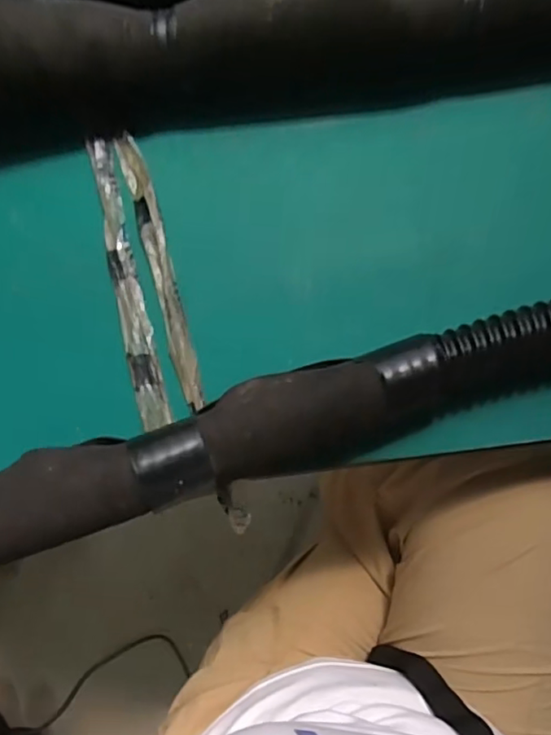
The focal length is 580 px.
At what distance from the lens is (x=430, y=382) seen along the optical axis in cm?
40.1

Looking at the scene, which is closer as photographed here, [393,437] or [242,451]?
[242,451]

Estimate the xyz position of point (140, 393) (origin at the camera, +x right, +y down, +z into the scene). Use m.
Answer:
(-0.102, 0.027, 0.443)

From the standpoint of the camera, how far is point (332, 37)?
479 millimetres

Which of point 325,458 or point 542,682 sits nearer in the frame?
point 325,458

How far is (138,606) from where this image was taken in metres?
1.10

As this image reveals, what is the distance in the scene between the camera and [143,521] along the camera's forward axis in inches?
44.12

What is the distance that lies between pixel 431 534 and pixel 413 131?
30.6 centimetres

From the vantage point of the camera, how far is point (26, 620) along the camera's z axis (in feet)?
3.54

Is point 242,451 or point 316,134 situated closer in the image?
point 242,451

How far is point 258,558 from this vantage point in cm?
110.7

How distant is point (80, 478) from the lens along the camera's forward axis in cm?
35.6

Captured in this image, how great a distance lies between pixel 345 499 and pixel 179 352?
0.26 m

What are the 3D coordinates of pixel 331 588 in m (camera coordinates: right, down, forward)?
(0.060, 0.233, 0.568)

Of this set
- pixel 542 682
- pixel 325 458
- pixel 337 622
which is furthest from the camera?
pixel 337 622

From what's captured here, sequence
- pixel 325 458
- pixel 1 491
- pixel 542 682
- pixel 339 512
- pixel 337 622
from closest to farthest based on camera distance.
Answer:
pixel 1 491, pixel 325 458, pixel 542 682, pixel 337 622, pixel 339 512

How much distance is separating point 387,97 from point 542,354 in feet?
0.70

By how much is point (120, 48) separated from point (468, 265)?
0.923ft

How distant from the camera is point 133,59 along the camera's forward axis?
48.6 centimetres

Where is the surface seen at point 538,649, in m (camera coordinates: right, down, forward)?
(0.225, 0.240, 0.453)

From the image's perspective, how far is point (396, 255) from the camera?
468mm

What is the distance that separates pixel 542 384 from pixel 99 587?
0.97 m

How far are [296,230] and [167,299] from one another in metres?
0.11
